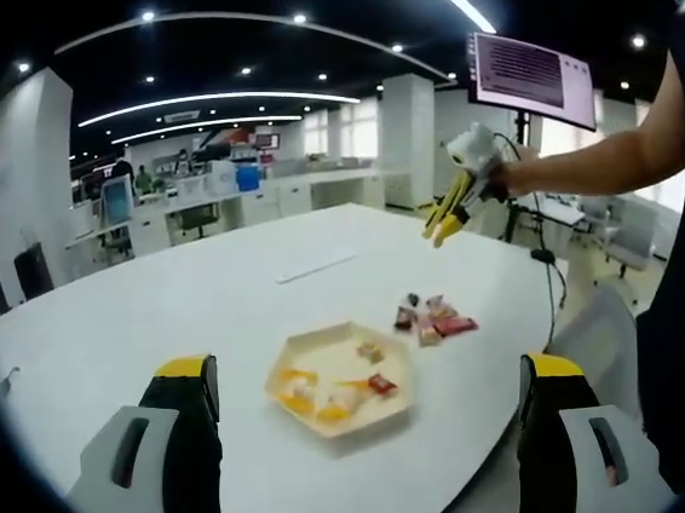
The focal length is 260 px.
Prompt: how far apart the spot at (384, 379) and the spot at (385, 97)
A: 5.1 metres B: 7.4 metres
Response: A

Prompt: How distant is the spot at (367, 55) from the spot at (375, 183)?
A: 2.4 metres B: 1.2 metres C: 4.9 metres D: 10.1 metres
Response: A

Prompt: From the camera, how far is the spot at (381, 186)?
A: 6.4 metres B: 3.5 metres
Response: B

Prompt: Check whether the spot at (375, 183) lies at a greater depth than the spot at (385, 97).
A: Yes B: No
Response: B

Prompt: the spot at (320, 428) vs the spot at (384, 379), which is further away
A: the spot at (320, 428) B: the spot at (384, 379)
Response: B

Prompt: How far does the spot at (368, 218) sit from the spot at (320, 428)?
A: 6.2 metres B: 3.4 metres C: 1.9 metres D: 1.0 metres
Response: D

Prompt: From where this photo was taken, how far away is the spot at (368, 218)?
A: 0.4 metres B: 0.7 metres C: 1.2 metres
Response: C

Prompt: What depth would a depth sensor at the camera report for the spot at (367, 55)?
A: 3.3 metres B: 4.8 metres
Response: A

